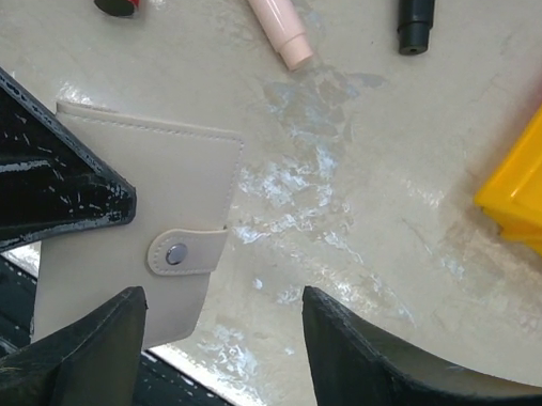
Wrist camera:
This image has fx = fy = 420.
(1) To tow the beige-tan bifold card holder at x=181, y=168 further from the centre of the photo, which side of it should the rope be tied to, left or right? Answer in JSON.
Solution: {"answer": "left"}
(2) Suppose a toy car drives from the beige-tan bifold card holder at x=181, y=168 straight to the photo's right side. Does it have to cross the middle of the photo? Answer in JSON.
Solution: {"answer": "yes"}
